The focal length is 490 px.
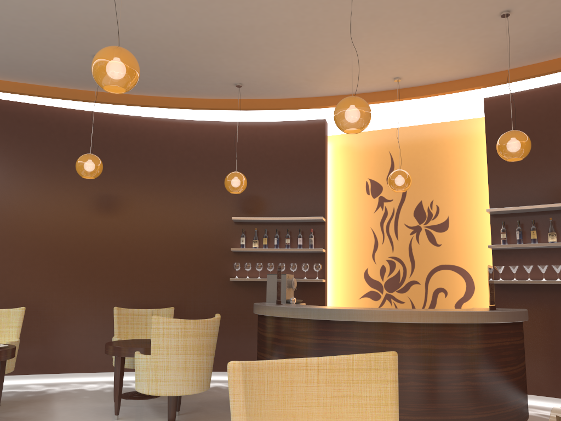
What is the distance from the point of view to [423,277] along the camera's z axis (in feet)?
23.3

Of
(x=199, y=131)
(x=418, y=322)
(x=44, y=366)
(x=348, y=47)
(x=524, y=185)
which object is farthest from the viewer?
(x=199, y=131)

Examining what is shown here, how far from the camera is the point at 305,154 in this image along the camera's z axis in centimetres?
728

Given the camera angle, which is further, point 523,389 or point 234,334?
point 234,334

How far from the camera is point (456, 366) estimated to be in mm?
4052

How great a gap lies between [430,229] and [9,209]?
19.4 ft

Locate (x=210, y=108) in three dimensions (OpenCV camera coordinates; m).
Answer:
(-1.03, -1.49, 7.10)

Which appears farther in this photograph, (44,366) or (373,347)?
(44,366)

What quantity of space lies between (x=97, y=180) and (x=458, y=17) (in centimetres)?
515

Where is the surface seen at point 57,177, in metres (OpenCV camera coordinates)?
(-3.14, -0.47, 6.85)

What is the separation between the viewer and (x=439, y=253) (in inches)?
278

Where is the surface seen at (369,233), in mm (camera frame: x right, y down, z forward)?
(1383, 353, 7546)

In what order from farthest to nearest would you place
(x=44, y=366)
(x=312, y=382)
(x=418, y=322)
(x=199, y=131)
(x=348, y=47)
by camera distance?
(x=199, y=131)
(x=44, y=366)
(x=348, y=47)
(x=418, y=322)
(x=312, y=382)

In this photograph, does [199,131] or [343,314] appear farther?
[199,131]

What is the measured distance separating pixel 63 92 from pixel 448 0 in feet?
16.9

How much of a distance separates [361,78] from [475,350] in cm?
371

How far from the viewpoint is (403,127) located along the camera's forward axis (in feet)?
24.9

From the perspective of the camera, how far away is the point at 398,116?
7.36m

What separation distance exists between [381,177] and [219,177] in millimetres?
2519

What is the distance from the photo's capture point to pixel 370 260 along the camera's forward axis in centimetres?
748

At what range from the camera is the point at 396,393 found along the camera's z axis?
1866mm

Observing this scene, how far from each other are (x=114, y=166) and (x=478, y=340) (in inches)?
211

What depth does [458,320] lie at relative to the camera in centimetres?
407
